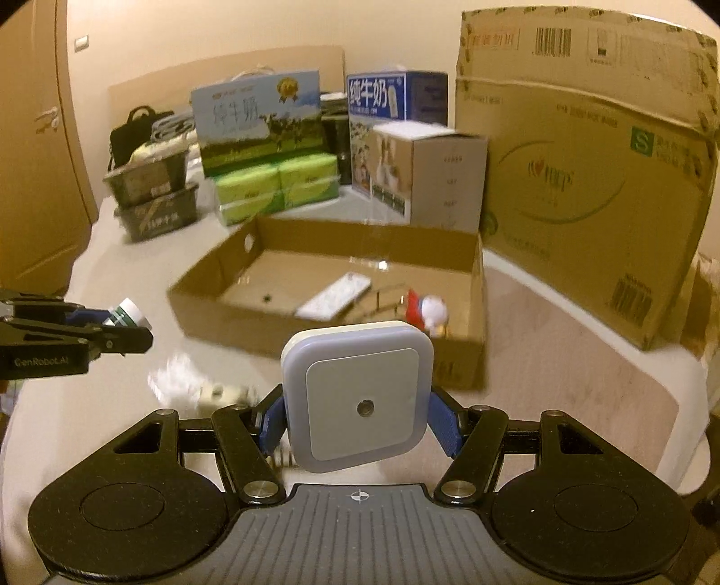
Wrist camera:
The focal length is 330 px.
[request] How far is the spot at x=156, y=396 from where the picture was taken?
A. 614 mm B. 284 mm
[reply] B
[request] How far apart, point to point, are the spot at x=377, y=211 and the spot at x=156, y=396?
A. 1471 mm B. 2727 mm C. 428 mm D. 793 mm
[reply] C
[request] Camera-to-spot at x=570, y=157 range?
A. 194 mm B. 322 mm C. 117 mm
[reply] B
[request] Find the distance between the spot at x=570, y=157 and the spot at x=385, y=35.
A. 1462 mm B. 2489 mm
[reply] A
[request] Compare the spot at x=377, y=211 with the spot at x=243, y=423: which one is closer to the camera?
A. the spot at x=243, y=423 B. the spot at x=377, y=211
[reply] A
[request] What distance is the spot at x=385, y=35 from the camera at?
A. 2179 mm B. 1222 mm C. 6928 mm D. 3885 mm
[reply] B
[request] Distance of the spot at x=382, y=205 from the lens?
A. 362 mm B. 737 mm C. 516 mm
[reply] C
